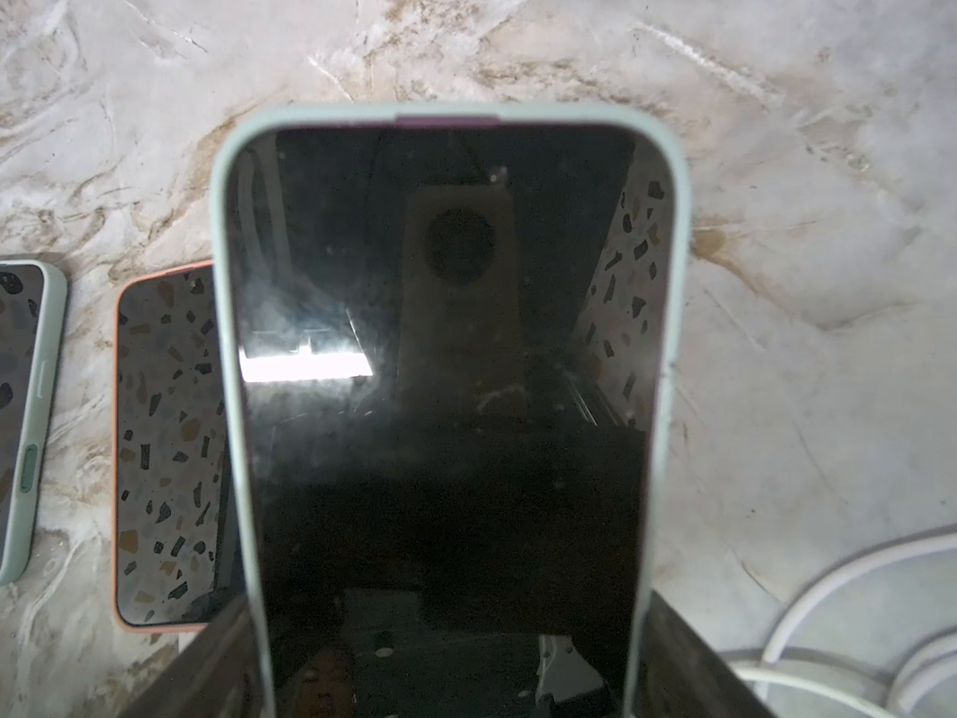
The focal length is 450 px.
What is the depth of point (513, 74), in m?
0.208
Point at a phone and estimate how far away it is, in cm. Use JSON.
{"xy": [441, 390], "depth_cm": 8.0}
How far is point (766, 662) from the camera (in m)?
0.154
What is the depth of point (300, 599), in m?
0.085
